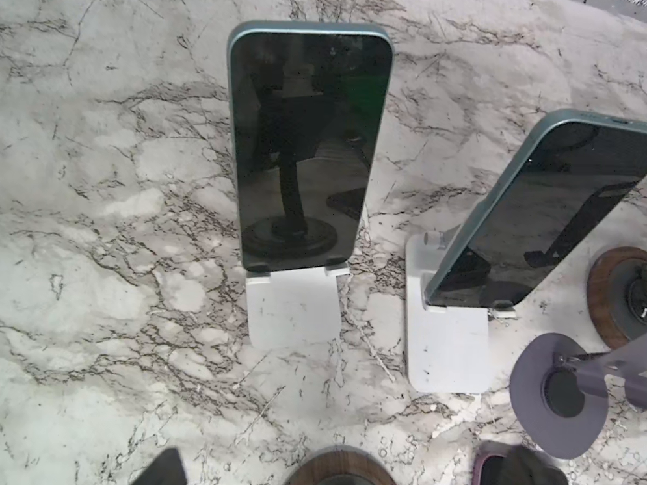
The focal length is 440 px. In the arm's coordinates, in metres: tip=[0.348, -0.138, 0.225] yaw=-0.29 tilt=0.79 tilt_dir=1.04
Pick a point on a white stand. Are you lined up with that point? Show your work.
White stand: pixel (291, 299)
Going straight down, the gripper lands at: (263, 396)
Offset right in the image ≈ 0.016 m
Offset up in the image ≈ 0.060 m
Image right, in the arm's axes = (cos(yaw), sin(yaw)) = (cos(-0.29), sin(-0.29)) = (0.958, -0.286)
Image up, in the arm's axes = (-sin(yaw), cos(yaw)) = (0.286, 0.958)
Move = offset right × image right + offset up × image up = 0.016 × (0.958, -0.286) + 0.060 × (0.286, 0.958) = (0.032, 0.053) m
Goal = tip + move = (0.348, -0.138) + (0.032, 0.053) = (0.380, -0.085) m
Length of the move = √(0.032² + 0.053²) = 0.062 m
Lined up (within 0.02 m)? 0.062 ≥ 0.02, so no
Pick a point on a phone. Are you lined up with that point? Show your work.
Phone: pixel (586, 155)
Going straight down, the gripper lands at: (263, 396)
Offset right in the image ≈ 0.128 m
Offset up in the image ≈ 0.105 m
Image right, in the arm's axes = (cos(yaw), sin(yaw)) = (cos(-0.29), sin(-0.29)) = (0.958, -0.286)
Image up, in the arm's axes = (-sin(yaw), cos(yaw)) = (0.286, 0.958)
Move = offset right × image right + offset up × image up = 0.128 × (0.958, -0.286) + 0.105 × (0.286, 0.958) = (0.153, 0.064) m
Goal = tip + move = (0.348, -0.138) + (0.153, 0.064) = (0.501, -0.074) m
Length of the move = √(0.153² + 0.064²) = 0.166 m
Lined up (within 0.02 m)? 0.166 ≥ 0.02, so no
